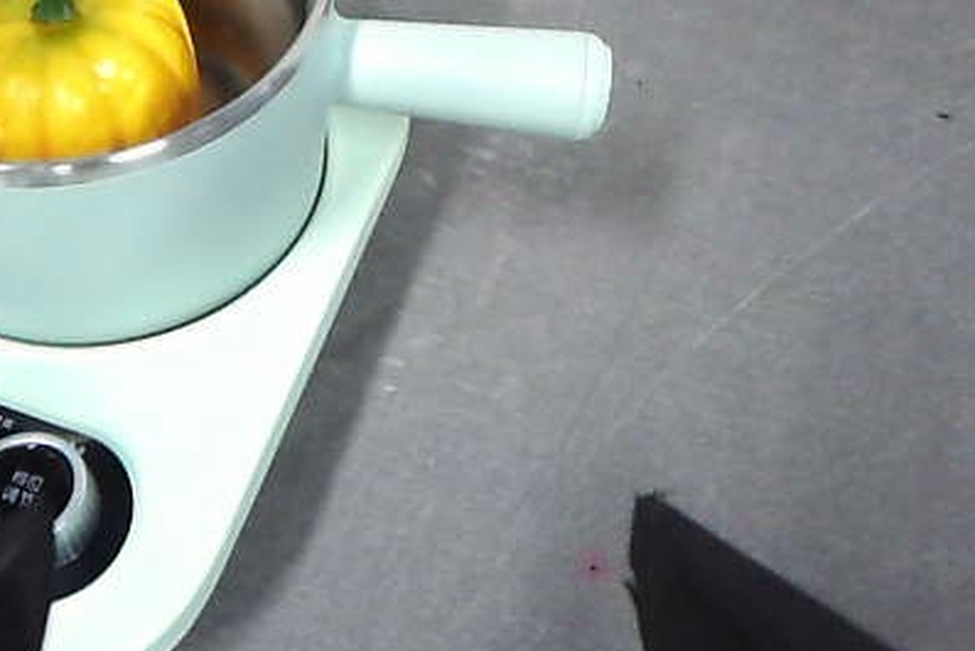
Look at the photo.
| the steamer at pixel [101, 239] distance from fingertips | 18.5 centimeters |
| the pumpkin at pixel [69, 55] position wrt fingertips | Left 8.2 centimeters / up 1.2 centimeters / forward 23.3 centimeters |
